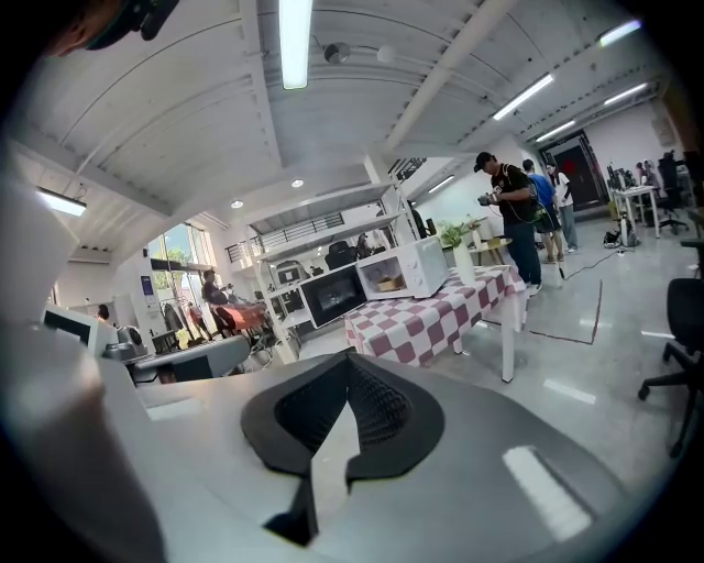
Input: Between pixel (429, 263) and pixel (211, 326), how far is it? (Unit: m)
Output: 5.89 m.
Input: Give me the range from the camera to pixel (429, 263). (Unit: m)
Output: 0.70 m.
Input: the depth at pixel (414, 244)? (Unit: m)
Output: 0.65 m.
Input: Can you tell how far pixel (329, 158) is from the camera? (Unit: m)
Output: 2.32 m.
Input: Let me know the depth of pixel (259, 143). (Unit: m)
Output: 1.64 m.
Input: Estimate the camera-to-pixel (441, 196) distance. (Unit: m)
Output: 4.38 m.
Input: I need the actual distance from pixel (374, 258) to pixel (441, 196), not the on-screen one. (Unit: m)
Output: 4.94 m.
